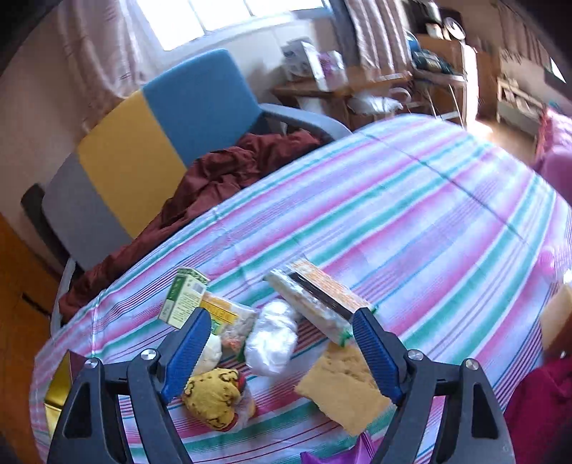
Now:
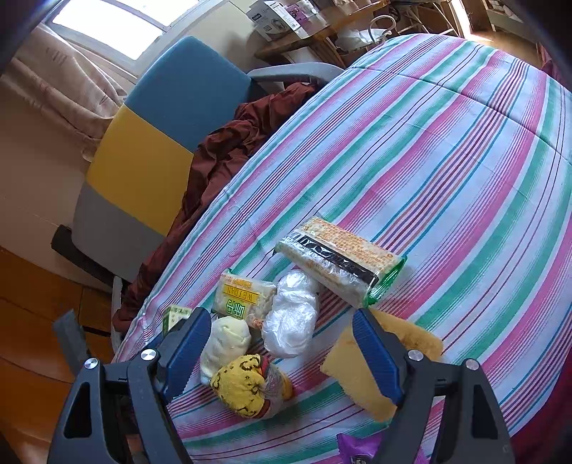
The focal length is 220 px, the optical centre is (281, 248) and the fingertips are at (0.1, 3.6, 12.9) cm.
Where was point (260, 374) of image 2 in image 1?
[237, 388]
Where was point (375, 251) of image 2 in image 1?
[353, 297]
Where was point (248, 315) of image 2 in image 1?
[222, 333]
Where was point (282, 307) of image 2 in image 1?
[265, 329]
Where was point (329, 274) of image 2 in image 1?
[314, 307]
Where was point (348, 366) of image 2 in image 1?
[324, 387]
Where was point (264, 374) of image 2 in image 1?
[241, 388]
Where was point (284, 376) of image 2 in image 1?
[252, 395]
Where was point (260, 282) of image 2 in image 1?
[238, 305]
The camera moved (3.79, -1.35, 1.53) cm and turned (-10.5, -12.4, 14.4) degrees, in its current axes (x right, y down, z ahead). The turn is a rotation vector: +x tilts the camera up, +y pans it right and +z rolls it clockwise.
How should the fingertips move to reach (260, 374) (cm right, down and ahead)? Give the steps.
Match in image 1: (237, 388)
Lens distortion: noticeable, but triangulation still works here
Without the rotation = (237, 388) rotated by (10.5, 12.4, -14.4) degrees = (314, 337)
Parallax in x = 314 - 260 = 54 px
Pixels from centre = 314 - 281 = 33 px
Depth = (focal length × move right - pixels from centre × move ahead) / parallax = (220 × 3.79 - 33 × 1.53) / 54 = (833.8 - 50.49) / 54 = 783.31 / 54 = 14.5 cm
Right of the camera ≈ -1.6 cm
Down from the camera ≈ 9.5 cm
From the fingertips = (right, down, depth) - fingertips = (-1.6, 9.5, 14.5) - (0.1, 3.6, 12.9) = (-1.7, 5.9, 1.6) cm
Is that point where the fingertips would close? no
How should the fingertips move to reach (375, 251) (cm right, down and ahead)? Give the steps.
Match in image 1: (353, 297)
Lens distortion: small
Without the rotation = (353, 297) rotated by (10.5, 12.4, -14.4) degrees = (415, 232)
Parallax in x = 415 - 375 = 40 px
Pixels from centre = 415 - 281 = 134 px
Depth = (focal length × move right - pixels from centre × move ahead) / parallax = (220 × 3.79 - 134 × 1.53) / 40 = (833.8 - 205.02) / 40 = 628.78 / 40 = 15.7 cm
Right of the camera ≈ 7.2 cm
Down from the camera ≈ 0.2 cm
From the fingertips = (right, down, depth) - fingertips = (7.2, 0.2, 15.7) - (0.1, 3.6, 12.9) = (7.1, -3.4, 2.8) cm
Is that point where the fingertips would close? no
